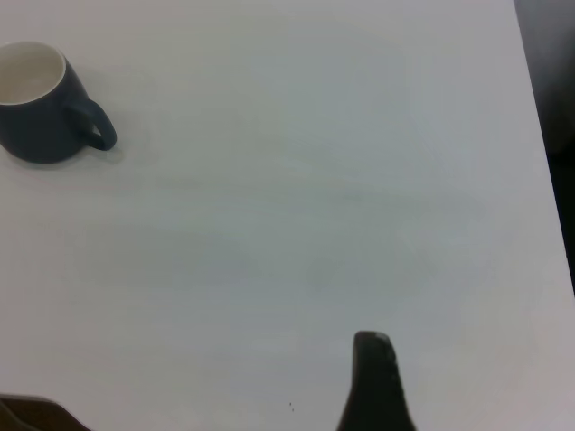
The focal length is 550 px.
distant one of point (429, 398), point (241, 220) - Point (241, 220)
more distant of the mug seen at (40, 107) / point (523, 154) - Point (523, 154)
distance camera to point (16, 407) - 44.4 centimeters
which farther point (315, 216) or point (255, 74) - Point (255, 74)
point (328, 39) z distance from camera - 65.1 centimeters
the mug seen at (40, 107) to point (429, 398) straight line - 41.7 centimeters
